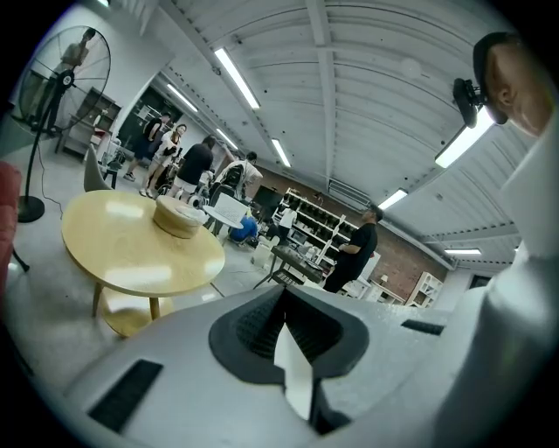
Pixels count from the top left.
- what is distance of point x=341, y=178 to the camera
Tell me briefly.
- Point x=341, y=178 sits 11.8 feet from the camera.
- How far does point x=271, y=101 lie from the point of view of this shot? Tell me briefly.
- From the lens, point x=271, y=101 is about 6.9 feet away.
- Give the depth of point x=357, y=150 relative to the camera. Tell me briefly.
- The z-distance from the camera to point x=357, y=150 is 7.3 feet.
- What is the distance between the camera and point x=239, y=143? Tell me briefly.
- The camera is separated from point x=239, y=143 by 15.1 feet.
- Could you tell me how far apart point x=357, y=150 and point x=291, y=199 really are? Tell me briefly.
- A string stretched from point x=357, y=150 to point x=291, y=199 would measure 8.0 feet.
